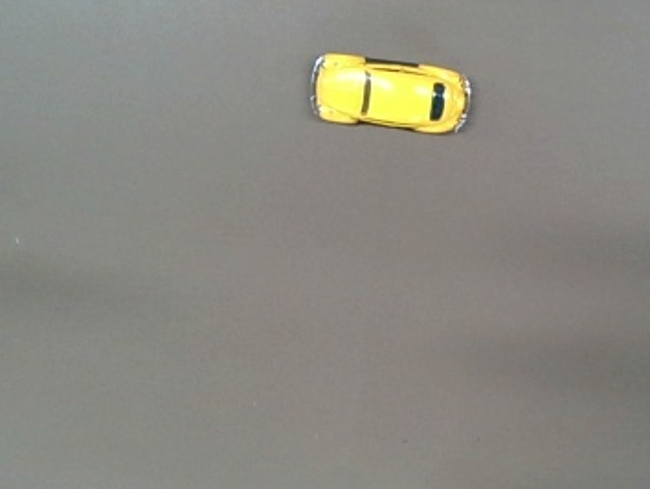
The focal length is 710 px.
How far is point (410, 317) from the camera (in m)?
0.564
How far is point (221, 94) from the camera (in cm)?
52.3
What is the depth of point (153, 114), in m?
0.527
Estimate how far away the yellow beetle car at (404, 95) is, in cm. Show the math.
Physical size: about 11.1 cm
Edge pixels: (313, 85), (469, 103)
Apparent size = sqrt((469 - 313)^2 + (103 - 85)^2) = 157 px
Distance from the camera = focal length * physical size / apparent size = 710 * 11.1 / 157 = 50.2 cm
